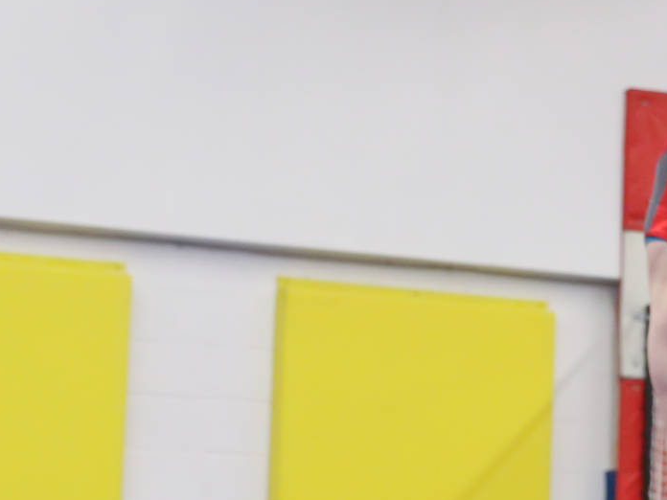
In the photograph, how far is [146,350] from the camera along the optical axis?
729 centimetres

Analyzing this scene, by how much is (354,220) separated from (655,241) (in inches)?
121

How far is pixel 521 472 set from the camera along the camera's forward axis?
7703 mm

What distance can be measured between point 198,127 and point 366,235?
0.84 meters

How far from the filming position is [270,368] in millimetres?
7467

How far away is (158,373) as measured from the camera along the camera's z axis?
288 inches

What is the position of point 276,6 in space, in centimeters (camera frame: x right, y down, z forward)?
(-24, -103, 756)

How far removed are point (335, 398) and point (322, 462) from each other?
27 centimetres

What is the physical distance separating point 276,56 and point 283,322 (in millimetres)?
1120

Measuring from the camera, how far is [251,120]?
294 inches

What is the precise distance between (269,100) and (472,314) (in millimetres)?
1267

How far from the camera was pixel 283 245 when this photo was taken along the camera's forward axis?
7.45 meters

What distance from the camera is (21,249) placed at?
7.20m

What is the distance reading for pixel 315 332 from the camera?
24.4 ft

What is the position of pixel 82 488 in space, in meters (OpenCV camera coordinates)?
(-0.98, 0.93, 7.04)

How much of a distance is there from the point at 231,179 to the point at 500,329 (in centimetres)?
135

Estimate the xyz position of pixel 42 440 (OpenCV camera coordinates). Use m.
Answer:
(-1.13, 0.74, 7.03)

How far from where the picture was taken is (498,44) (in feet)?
25.9
